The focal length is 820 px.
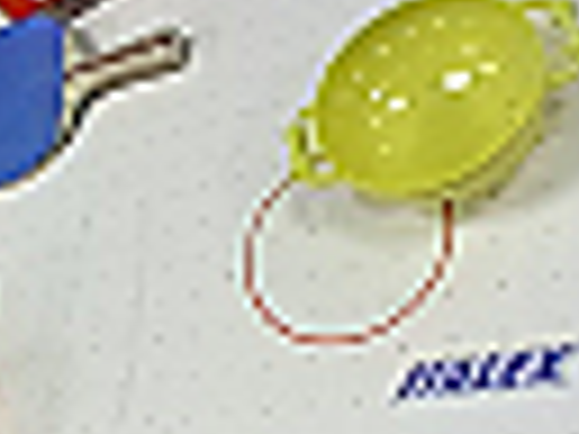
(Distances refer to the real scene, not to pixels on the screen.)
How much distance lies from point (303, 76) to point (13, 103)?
25.8 centimetres

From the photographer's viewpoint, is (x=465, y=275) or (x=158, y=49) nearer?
(x=465, y=275)

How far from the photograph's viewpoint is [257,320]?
452 mm

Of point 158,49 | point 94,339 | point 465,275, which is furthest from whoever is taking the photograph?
point 158,49

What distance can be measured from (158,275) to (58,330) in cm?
8.3

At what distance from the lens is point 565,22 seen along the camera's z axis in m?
0.38

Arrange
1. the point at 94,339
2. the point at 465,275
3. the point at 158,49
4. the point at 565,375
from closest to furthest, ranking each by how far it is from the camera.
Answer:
1. the point at 565,375
2. the point at 465,275
3. the point at 94,339
4. the point at 158,49

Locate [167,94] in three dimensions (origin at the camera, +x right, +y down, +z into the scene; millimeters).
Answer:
(-87, -87, 582)

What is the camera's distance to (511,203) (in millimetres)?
409

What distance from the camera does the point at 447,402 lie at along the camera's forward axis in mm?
377

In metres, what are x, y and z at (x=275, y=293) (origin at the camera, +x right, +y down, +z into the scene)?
(-0.008, 0.043, 0.454)

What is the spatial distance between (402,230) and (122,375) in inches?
7.42

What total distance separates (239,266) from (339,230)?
6.4 cm

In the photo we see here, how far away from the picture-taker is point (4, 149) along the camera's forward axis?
0.63 metres

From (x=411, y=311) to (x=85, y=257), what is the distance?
243 mm

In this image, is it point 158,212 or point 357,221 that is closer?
point 357,221

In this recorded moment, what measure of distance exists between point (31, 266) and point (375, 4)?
0.29m

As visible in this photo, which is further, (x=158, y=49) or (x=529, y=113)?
(x=158, y=49)

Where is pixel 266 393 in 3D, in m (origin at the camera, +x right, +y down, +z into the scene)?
(-0.012, 0.093, 0.426)

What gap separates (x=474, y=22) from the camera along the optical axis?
428mm

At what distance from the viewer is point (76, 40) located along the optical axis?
64.9 centimetres

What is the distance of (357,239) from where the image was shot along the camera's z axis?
0.45m

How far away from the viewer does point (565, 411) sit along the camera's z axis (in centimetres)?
34.9
